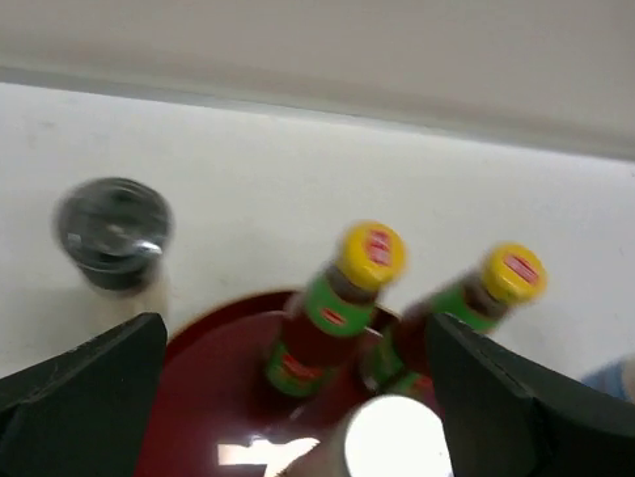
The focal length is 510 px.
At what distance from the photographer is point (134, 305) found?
0.332 meters

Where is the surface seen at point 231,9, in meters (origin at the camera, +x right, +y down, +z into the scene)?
(-0.079, -0.209, 0.477)

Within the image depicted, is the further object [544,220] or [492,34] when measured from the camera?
[544,220]

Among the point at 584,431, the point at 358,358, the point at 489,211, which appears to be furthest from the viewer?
the point at 489,211

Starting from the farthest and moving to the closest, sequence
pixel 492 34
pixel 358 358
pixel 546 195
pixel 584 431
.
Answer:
pixel 546 195
pixel 492 34
pixel 358 358
pixel 584 431

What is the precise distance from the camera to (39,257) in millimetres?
397

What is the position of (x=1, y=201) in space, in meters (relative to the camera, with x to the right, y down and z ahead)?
(-0.259, -0.031, 0.414)

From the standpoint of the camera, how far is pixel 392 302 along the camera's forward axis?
1.519 ft

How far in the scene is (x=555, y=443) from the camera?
7.1 centimetres

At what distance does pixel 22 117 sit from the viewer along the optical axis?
46.3 centimetres

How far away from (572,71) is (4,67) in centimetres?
58.7

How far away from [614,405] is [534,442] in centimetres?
1.4

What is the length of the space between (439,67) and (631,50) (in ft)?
0.646

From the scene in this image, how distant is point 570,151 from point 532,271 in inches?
18.10

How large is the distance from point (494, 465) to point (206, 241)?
0.375 meters

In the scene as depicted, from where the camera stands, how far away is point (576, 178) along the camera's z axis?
2.060 feet

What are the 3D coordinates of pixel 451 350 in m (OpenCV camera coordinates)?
(0.033, 0.028, 0.125)

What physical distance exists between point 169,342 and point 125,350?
261 millimetres

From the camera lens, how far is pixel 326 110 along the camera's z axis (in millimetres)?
578

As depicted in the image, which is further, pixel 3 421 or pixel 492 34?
pixel 492 34

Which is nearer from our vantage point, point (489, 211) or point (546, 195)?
point (489, 211)

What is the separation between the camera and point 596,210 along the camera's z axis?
23.87 inches

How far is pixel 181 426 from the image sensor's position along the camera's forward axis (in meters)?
0.357
